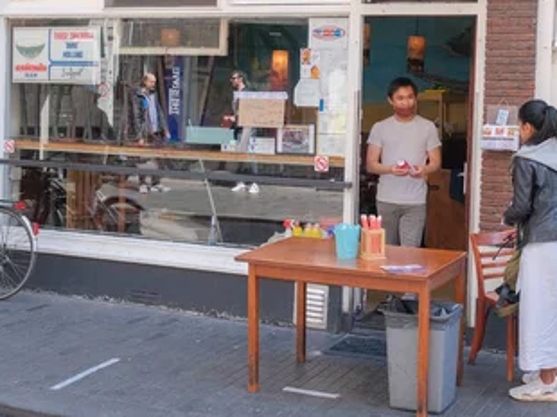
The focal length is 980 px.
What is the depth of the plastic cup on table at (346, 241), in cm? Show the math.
Endpoints: (346, 222), (346, 260)
Real size ≈ 25.2 cm
Size in the image = 260 − 222 = 38 px
Distance = focal length × real size / size in the image = 980 × 25.2 / 38 = 649.9 cm
